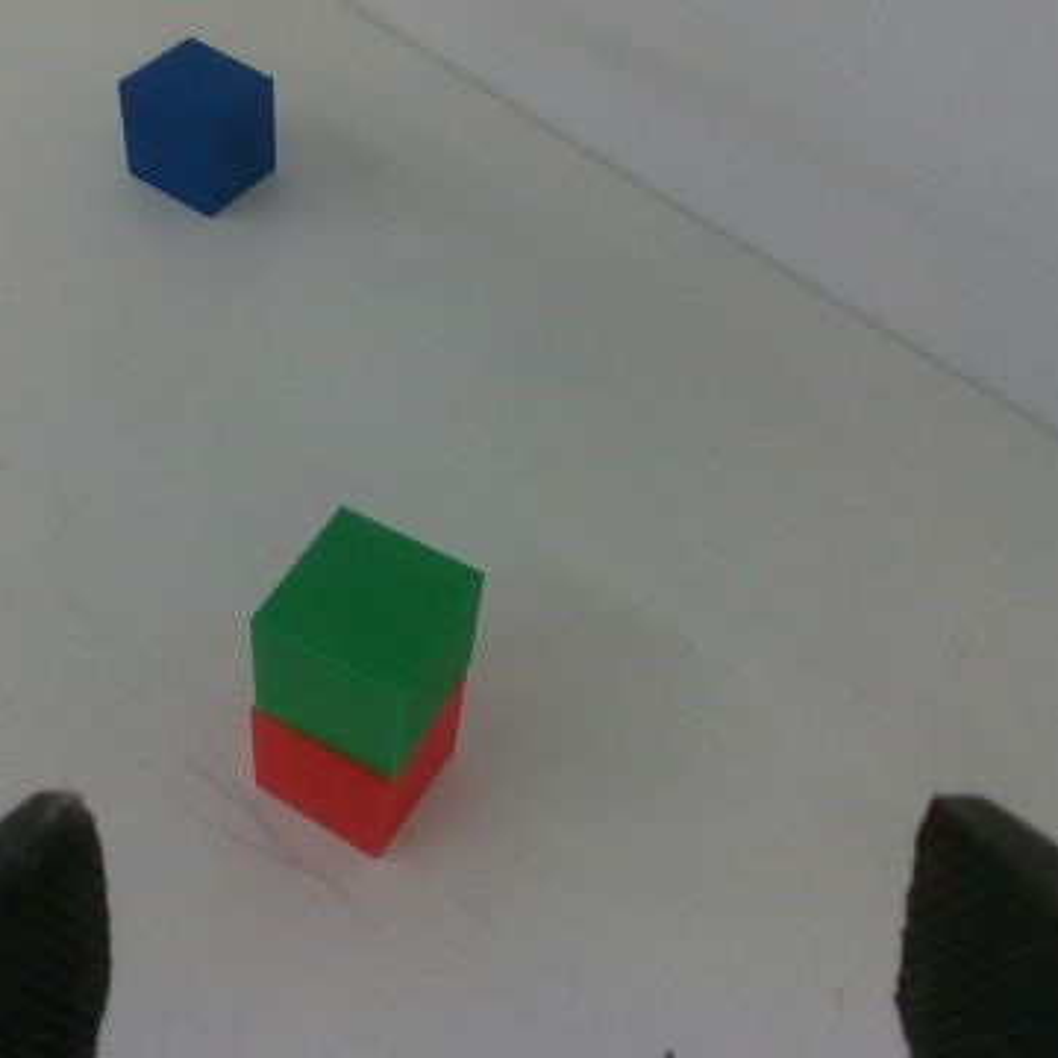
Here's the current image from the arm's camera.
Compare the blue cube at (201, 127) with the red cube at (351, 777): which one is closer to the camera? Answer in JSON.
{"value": "red cube"}

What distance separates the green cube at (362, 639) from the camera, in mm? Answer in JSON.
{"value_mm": 378}

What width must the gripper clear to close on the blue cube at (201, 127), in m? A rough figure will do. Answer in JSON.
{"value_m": 0.08}

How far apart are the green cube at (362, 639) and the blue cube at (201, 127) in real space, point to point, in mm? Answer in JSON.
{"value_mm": 311}

